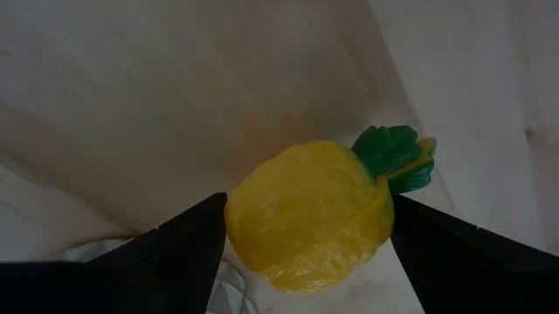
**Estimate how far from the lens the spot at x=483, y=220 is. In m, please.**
It's 0.160 metres away.

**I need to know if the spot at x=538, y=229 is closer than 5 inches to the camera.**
No

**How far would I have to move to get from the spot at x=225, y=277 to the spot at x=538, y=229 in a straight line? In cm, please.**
Approximately 19.5 centimetres.

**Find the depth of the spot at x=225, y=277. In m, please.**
Roughly 0.139 metres from the viewpoint.

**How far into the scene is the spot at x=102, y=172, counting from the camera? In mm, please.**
Approximately 98 millimetres.

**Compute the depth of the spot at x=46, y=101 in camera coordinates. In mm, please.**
About 84 millimetres.

